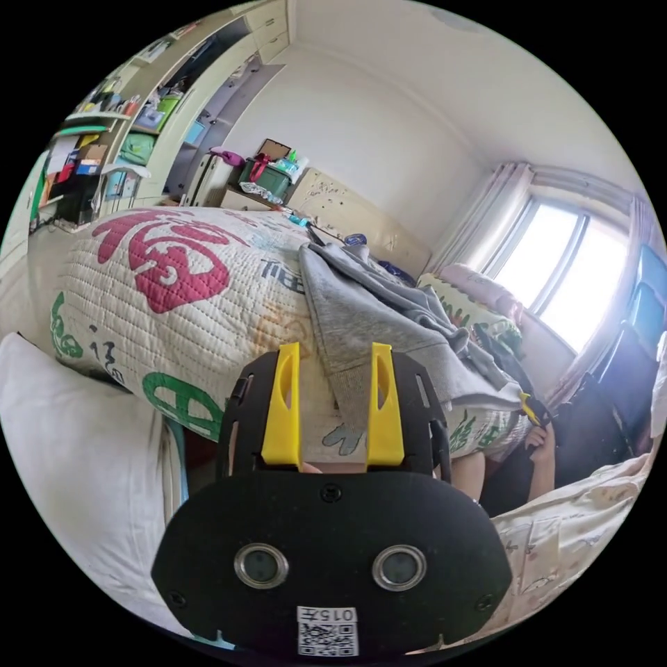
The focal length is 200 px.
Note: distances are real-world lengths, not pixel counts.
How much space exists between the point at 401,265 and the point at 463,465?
11.770 feet

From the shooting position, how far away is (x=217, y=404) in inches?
9.28

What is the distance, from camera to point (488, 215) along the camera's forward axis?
2294 mm

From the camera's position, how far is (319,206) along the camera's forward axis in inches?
107.60

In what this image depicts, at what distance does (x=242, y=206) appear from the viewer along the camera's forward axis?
1.993 meters

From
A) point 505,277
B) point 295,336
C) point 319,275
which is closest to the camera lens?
point 295,336

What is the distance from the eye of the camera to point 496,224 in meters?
2.166

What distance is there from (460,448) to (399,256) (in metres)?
3.584

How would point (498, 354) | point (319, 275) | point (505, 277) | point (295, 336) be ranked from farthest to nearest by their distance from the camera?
point (505, 277), point (498, 354), point (319, 275), point (295, 336)

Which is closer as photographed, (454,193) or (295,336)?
(295,336)

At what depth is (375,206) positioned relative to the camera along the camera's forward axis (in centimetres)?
288.8

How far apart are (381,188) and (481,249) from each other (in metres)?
1.952

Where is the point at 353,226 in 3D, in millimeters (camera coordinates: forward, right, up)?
(3004, 300, 1947)

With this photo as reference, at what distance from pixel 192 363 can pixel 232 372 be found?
0.056 meters

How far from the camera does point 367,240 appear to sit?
10.373ft

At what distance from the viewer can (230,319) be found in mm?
252

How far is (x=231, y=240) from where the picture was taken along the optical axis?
32.5cm

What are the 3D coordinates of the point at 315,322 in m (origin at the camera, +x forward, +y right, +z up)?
(0.320, -0.035, 0.031)

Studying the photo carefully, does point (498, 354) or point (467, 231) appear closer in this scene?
point (498, 354)

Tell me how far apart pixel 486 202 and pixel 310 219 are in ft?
10.187

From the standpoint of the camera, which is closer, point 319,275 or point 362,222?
point 319,275

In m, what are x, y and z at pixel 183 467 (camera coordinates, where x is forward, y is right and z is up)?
(0.263, -0.299, -0.246)

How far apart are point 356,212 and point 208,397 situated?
3.523 meters
